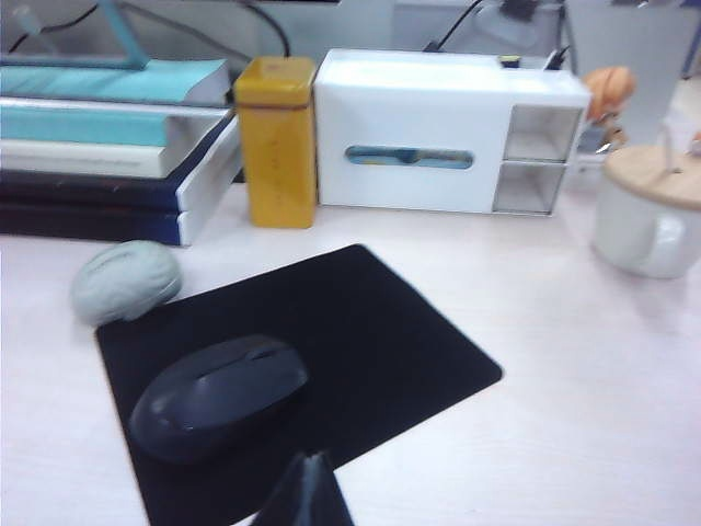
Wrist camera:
### What's the straight-line gap from fingertip to the black mouse, in cm?
18.5 cm

### Would the tool's pointing direction hit within 3 cm of the white box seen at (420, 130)? (yes/no)
no

### how far forward along the gripper's pointing direction is the white box relative to the finger tips
Give it in cm.
38.4 cm

